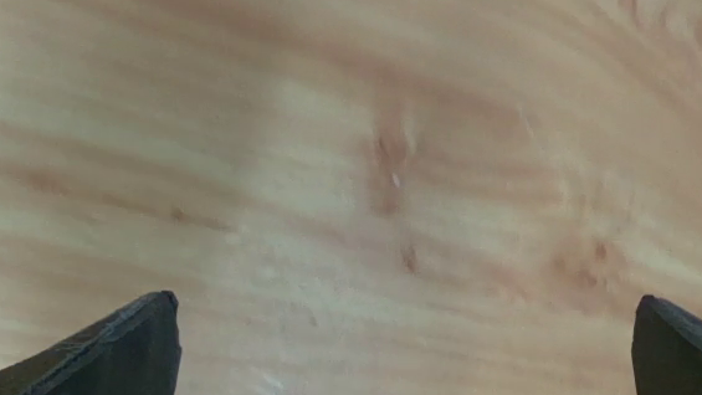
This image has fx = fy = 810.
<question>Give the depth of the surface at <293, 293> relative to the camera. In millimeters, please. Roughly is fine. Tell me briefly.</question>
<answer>Roughly 254 millimeters from the viewpoint.</answer>
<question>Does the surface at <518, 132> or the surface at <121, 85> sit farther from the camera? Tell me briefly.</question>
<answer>the surface at <518, 132></answer>
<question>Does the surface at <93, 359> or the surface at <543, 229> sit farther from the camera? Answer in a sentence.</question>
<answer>The surface at <543, 229> lies farther out.</answer>
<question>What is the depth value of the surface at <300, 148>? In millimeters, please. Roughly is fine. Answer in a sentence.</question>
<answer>The surface at <300, 148> sits about 251 millimeters away.</answer>
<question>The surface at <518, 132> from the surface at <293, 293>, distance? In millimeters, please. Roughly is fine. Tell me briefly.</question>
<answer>Looks like 96 millimeters.</answer>
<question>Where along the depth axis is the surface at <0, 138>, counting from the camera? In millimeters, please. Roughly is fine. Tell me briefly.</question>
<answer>222 millimeters, roughly.</answer>
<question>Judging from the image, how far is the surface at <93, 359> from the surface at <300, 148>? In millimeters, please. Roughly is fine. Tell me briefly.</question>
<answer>About 148 millimeters, straight-line.</answer>
